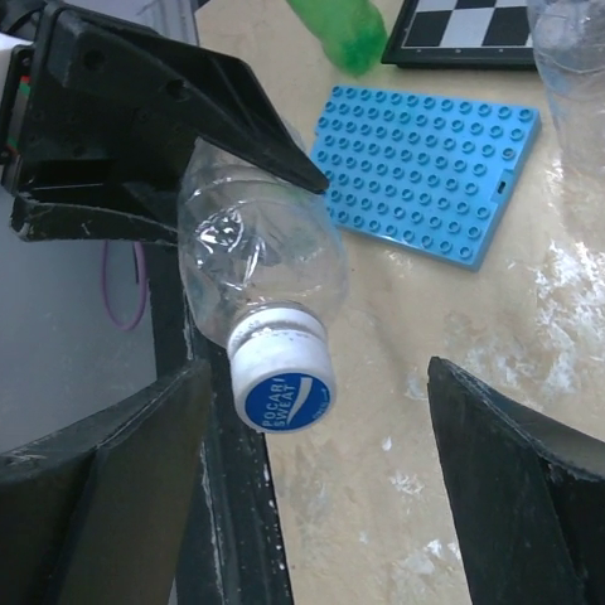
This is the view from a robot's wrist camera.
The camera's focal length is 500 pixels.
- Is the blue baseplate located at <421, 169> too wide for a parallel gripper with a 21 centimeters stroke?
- No.
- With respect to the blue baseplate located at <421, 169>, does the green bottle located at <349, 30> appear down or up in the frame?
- Up.
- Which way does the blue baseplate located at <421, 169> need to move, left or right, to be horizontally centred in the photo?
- Left.
